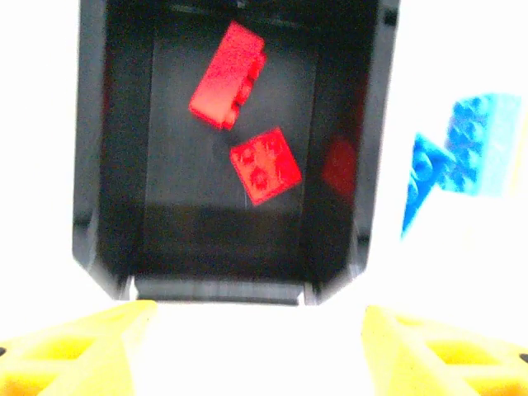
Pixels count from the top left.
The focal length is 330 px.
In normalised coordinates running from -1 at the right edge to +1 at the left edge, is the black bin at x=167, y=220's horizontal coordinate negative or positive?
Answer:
positive
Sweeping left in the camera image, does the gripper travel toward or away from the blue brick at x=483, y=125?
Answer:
away from
